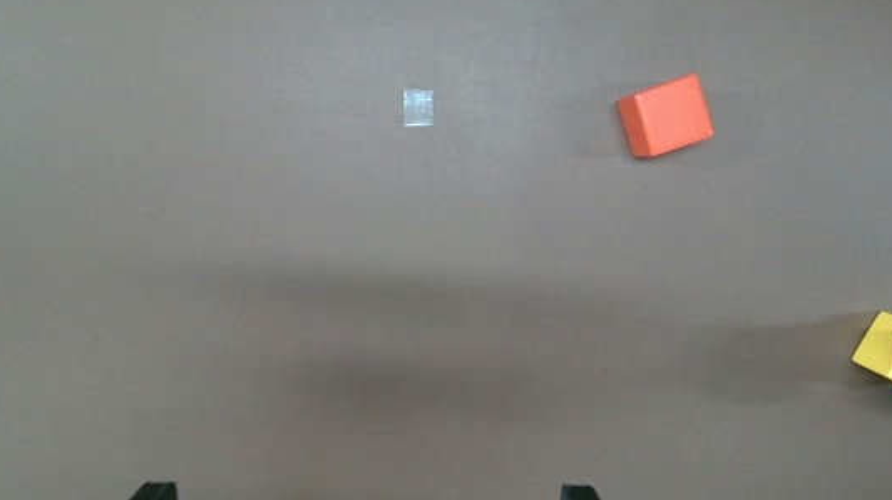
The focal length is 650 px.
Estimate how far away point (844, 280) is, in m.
0.55
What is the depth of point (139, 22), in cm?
53.8
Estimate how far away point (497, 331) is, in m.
0.57
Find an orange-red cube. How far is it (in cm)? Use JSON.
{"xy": [661, 116], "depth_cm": 48.4}
